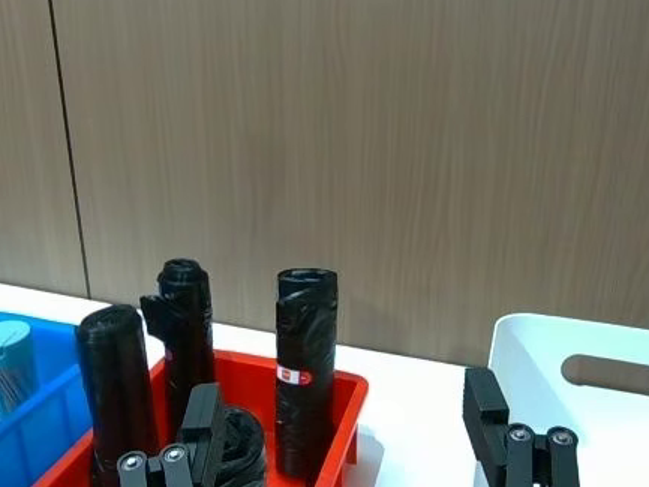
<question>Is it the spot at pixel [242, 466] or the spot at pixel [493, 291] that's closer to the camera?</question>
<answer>The spot at pixel [242, 466]</answer>
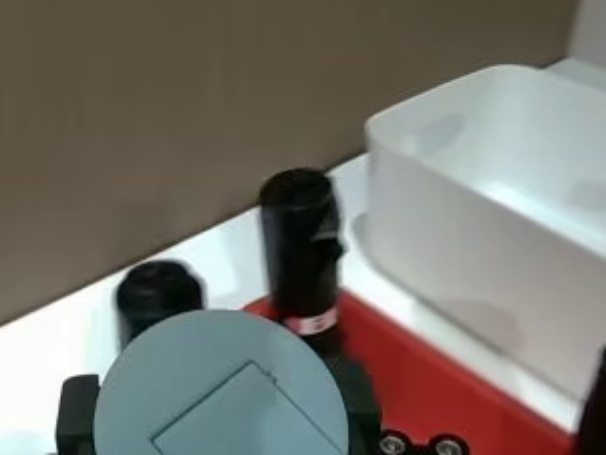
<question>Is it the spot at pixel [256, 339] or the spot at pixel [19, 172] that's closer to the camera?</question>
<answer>The spot at pixel [256, 339]</answer>
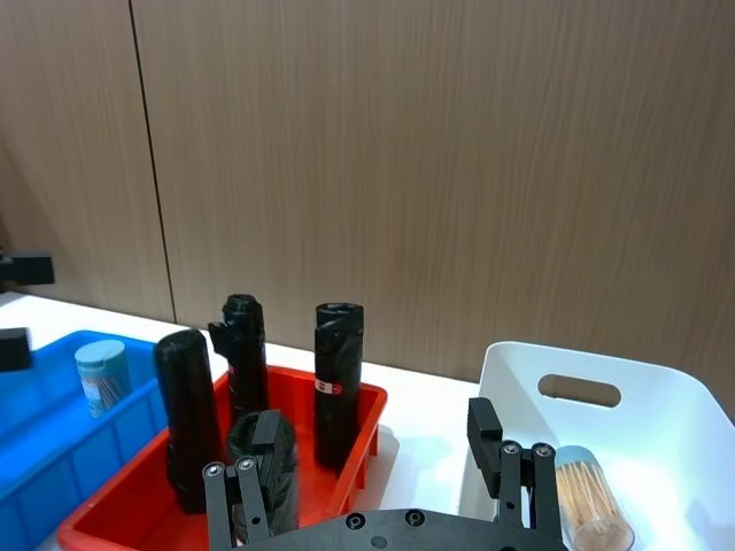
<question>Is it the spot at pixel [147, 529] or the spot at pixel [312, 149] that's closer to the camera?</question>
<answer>The spot at pixel [147, 529]</answer>
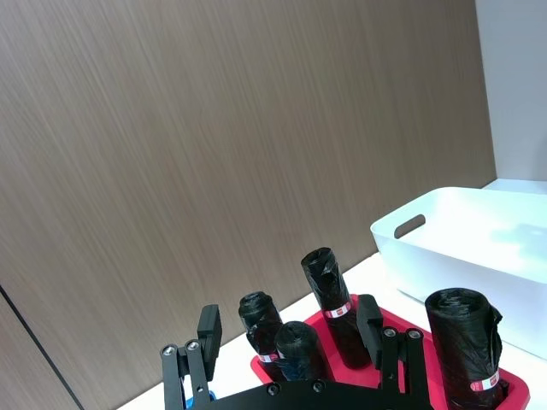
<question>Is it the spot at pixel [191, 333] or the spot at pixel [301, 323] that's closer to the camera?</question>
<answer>The spot at pixel [301, 323]</answer>
